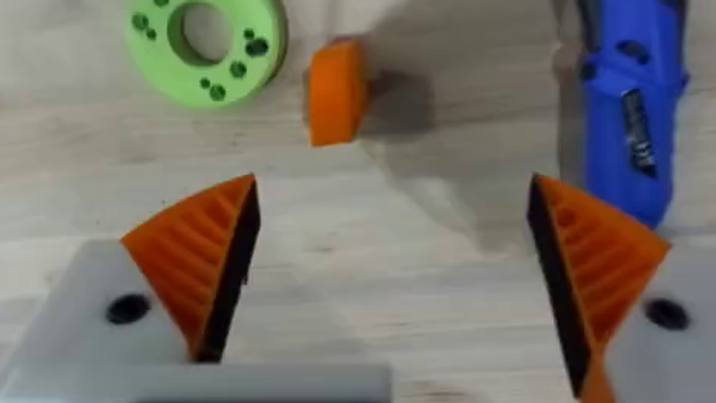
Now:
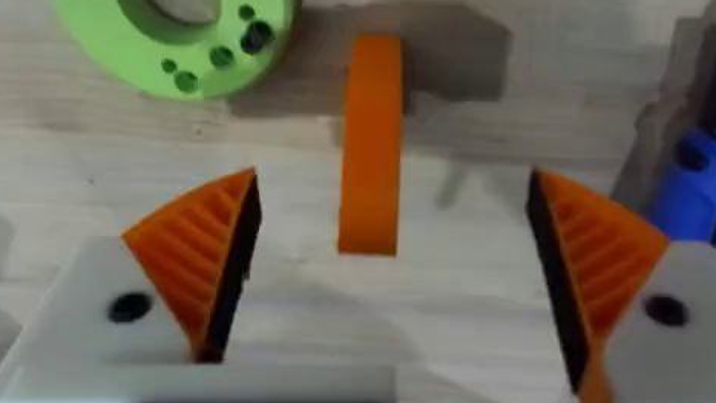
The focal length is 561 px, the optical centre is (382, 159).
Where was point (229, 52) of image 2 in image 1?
[243, 66]
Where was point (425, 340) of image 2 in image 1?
[451, 320]
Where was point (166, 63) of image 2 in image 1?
[203, 81]
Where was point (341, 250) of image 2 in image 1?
[316, 146]
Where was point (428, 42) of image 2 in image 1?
[379, 38]
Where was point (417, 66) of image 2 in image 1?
[376, 59]
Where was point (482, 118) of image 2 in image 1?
[434, 90]
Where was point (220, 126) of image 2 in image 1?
[249, 136]
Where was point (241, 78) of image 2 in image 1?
[252, 81]
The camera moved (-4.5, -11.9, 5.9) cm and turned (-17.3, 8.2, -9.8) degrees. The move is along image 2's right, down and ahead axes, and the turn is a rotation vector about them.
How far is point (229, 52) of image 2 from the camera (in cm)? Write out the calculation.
Same point in image 1: (243, 66)
Lens distortion: small
Corrected for the turn = (243, 66) rotated by (17.3, -8.2, 9.8) degrees = (169, -168)
Shift in y = -168 - 52 = -220 px
Pixels from centre = -168 - 159 = -327 px
Depth = (focal length · move down - pixels from centre · move ahead) / shift = (561 · (-11.9) - (-327) · 5.9) / (-220) = (-6675.9 - (-1929.3)) / (-220) = -4746.6 / (-220) = 21.6 cm
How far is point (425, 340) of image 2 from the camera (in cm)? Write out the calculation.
Same point in image 1: (451, 320)
Lens distortion: small
Corrected for the turn = (451, 320) rotated by (17.3, -8.2, 9.8) degrees = (356, 149)
Shift in y = 149 - 340 = -191 px
Pixels from centre = 149 - 159 = -10 px
Depth = (focal length · move down - pixels from centre · move ahead) / shift = (561 · (-11.9) - (-10) · 5.9) / (-191) = (-6675.9 - (-59)) / (-191) = -6616.9 / (-191) = 34.6 cm
